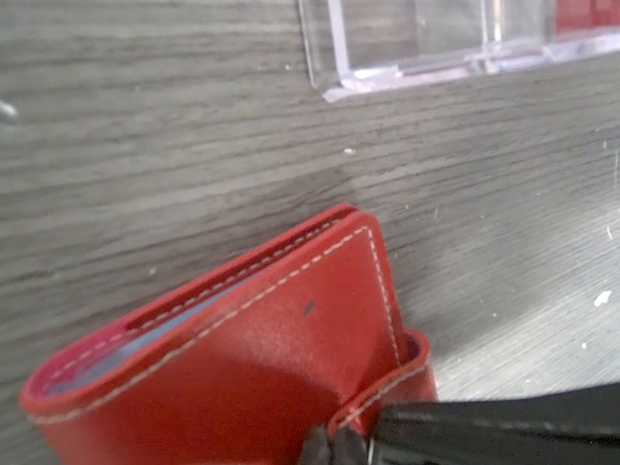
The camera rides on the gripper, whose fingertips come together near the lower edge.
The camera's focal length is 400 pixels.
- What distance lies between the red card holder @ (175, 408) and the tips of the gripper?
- 1.6 in
